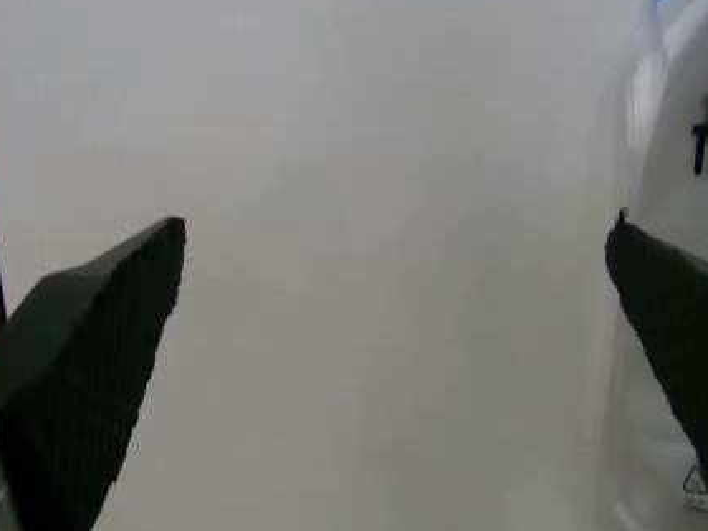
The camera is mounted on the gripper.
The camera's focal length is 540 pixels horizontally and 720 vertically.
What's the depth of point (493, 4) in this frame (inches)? 17.3 in.
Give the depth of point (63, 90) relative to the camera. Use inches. 20.7 in.
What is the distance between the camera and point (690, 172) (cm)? 41.1 cm.
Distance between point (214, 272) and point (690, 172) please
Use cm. 42.3 cm.
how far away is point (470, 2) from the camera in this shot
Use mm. 443 mm.
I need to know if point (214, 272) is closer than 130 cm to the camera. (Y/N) Y.
